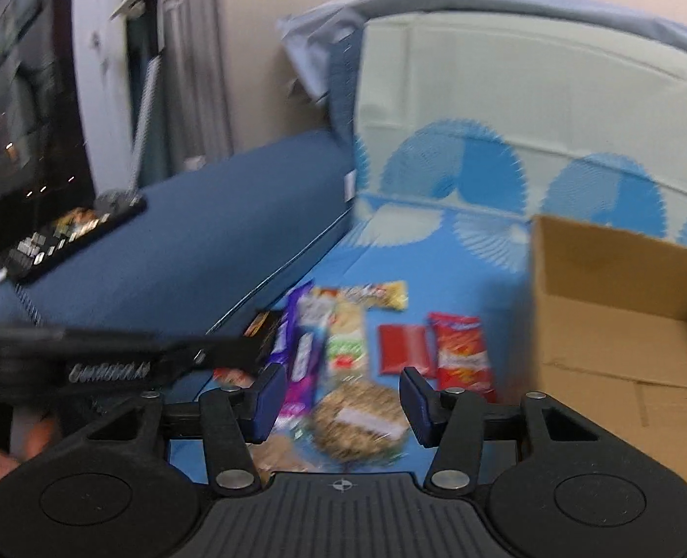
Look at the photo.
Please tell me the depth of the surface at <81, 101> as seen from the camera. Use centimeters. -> Its depth is about 77.7cm.
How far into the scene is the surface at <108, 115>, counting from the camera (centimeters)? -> Roughly 83.8cm.
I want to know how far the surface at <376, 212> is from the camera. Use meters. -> Close to 0.707m.
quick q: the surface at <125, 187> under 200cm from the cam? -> yes
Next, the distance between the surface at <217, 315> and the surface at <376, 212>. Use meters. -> 0.419m
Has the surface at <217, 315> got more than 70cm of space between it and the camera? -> no
